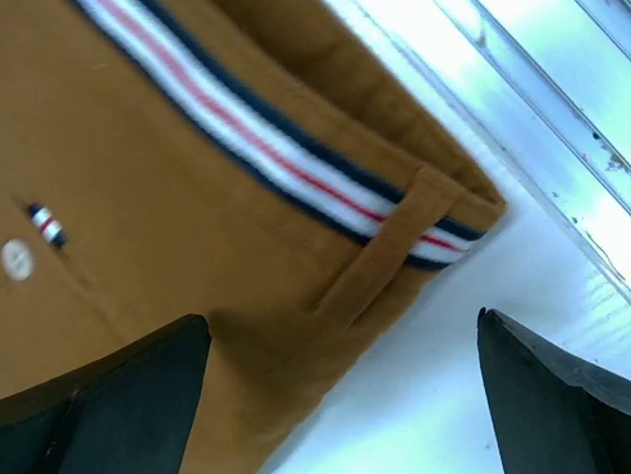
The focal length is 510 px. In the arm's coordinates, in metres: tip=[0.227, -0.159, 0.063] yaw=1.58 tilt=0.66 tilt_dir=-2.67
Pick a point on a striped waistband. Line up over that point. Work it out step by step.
Striped waistband: at (278, 154)
Where the gripper would land: (347, 316)
Gap right in the image ~ -0.017 m
Gap up in the image ~ 0.049 m
Image right, in the arm's axes = (cos(yaw), sin(yaw)) = (cos(1.58), sin(1.58)) = (-0.009, 1.000)
Image up, in the arm's axes = (-sin(yaw), cos(yaw)) = (-1.000, -0.009)
Move = gap right * image right + gap up * image up = -0.017 * (-0.009, 1.000) + 0.049 * (-1.000, -0.009) = (-0.049, -0.017) m
Goal = tip + move = (0.227, -0.159) + (-0.049, -0.017) = (0.178, -0.176) m
Distance to move = sqrt((-0.049)**2 + (-0.017)**2) = 0.052 m
Lined up before the move (within 0.02 m)? 0.052 >= 0.02, so no
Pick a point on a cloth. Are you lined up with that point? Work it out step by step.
Cloth: at (170, 150)
Where the gripper would land: (347, 316)
Gap right in the image ~ -0.054 m
Gap up in the image ~ 0.049 m
Image right, in the arm's axes = (cos(yaw), sin(yaw)) = (cos(1.58), sin(1.58)) = (-0.009, 1.000)
Image up, in the arm's axes = (-sin(yaw), cos(yaw)) = (-1.000, -0.009)
Move = gap right * image right + gap up * image up = -0.054 * (-0.009, 1.000) + 0.049 * (-1.000, -0.009) = (-0.049, -0.054) m
Goal = tip + move = (0.227, -0.159) + (-0.049, -0.054) = (0.178, -0.213) m
Distance to move = sqrt((-0.049)**2 + (-0.054)**2) = 0.073 m
Lined up (within 0.02 m)? 0.073 >= 0.02, so no
